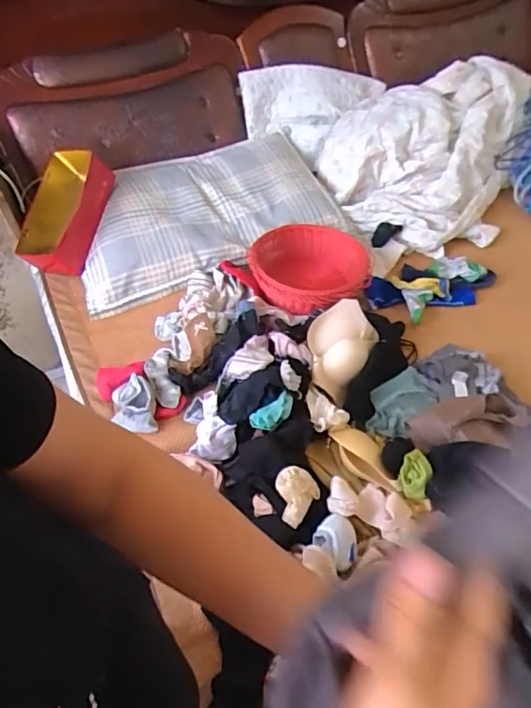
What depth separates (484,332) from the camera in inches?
47.35

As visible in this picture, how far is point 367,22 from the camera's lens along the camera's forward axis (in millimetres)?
1589

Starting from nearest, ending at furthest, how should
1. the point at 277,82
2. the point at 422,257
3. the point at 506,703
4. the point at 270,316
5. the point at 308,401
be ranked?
the point at 506,703
the point at 308,401
the point at 270,316
the point at 422,257
the point at 277,82

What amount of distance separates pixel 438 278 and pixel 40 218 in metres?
0.966

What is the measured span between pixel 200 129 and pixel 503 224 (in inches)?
34.34

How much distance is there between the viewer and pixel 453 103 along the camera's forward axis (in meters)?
1.352

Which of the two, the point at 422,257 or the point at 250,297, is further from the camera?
the point at 422,257

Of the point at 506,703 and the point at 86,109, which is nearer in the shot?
the point at 506,703

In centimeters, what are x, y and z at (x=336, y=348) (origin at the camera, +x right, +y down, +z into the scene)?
(14.1, -1.0, 101.7)

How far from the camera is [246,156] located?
1389 millimetres

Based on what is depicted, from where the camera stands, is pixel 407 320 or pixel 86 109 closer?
pixel 407 320

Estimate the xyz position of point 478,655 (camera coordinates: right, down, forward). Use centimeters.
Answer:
(9.7, 13.8, 23.5)

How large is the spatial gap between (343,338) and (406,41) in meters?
1.077

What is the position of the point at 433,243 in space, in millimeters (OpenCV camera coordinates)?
(424, -280, 1302)

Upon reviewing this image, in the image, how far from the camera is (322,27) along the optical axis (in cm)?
147.1

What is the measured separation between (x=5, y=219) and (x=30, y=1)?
0.616m

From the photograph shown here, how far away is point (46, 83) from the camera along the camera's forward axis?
4.294 feet

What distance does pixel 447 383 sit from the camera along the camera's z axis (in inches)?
40.95

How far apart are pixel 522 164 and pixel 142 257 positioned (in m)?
1.083

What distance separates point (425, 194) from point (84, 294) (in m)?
0.885

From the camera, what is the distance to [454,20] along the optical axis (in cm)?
166.5

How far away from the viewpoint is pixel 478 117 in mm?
1297

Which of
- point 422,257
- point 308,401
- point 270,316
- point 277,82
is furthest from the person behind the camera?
point 277,82
